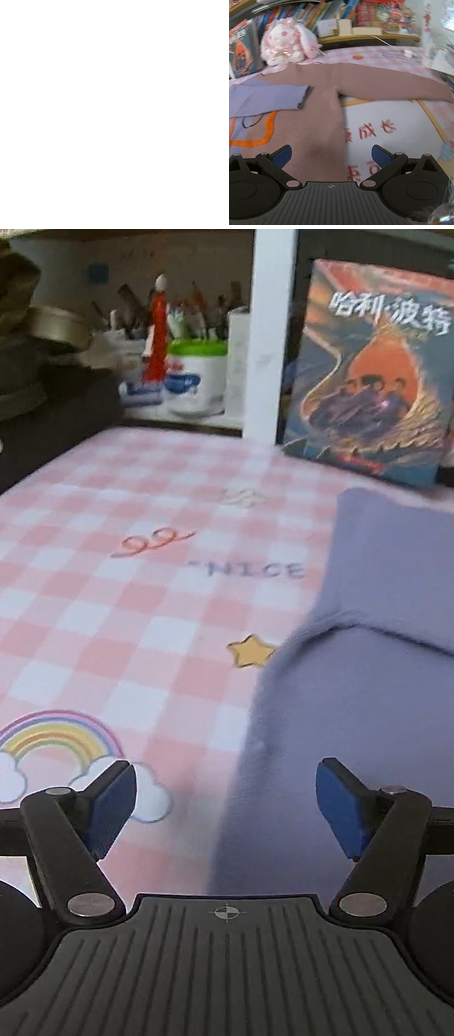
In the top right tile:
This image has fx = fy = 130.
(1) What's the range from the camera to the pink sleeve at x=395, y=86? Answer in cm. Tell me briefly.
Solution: Estimated at 26.9 centimetres.
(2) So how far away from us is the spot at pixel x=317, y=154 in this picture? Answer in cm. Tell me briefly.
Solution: Roughly 17.3 centimetres.
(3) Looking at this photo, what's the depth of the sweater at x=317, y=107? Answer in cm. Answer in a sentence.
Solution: I'd say 24.3 centimetres.
